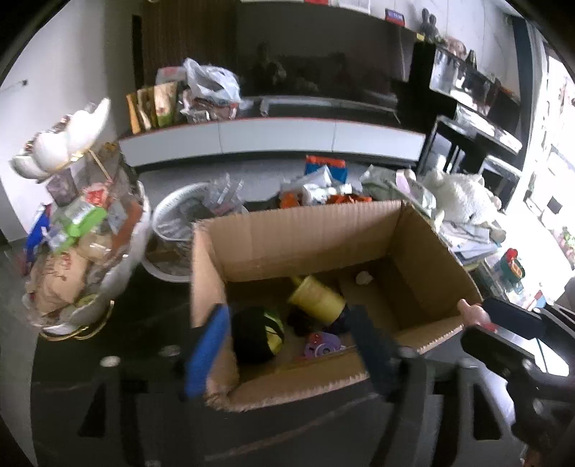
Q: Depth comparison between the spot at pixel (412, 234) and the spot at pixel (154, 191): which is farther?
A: The spot at pixel (154, 191)
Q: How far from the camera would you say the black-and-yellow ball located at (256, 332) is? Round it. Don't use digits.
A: Twenty centimetres
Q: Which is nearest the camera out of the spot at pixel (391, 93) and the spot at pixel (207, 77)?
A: The spot at pixel (207, 77)
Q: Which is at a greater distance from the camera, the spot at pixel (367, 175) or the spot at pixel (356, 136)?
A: The spot at pixel (356, 136)
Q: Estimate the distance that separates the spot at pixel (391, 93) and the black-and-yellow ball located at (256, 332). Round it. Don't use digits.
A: One hundred seventy-two centimetres
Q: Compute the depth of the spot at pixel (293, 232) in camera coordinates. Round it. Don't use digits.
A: Twenty-one centimetres
